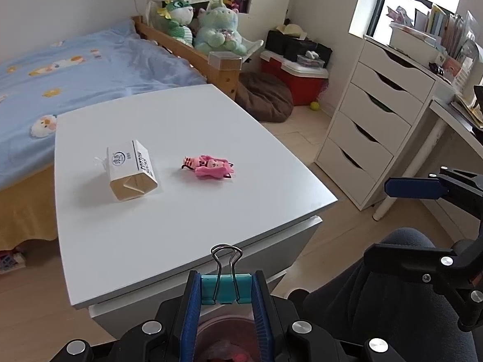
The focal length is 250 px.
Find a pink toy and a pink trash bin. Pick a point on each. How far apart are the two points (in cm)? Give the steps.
Pink toy: pixel (204, 166), depth: about 30.3 cm
Pink trash bin: pixel (238, 329), depth: about 52.3 cm
Difference in the image plane: about 31.5 cm
Depth difference = 52.3 - 30.3 = 22.0 cm
Distance = sqrt(difference in the image plane^2 + depth difference^2) = sqrt(31.5^2 + 22.0^2) = 38.4 cm
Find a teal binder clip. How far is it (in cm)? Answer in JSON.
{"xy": [220, 288], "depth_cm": 11.8}
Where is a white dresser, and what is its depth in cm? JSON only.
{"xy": [388, 92], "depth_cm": 70.5}
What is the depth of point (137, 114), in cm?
39.4
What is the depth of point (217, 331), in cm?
51.9
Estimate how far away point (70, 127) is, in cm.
35.8
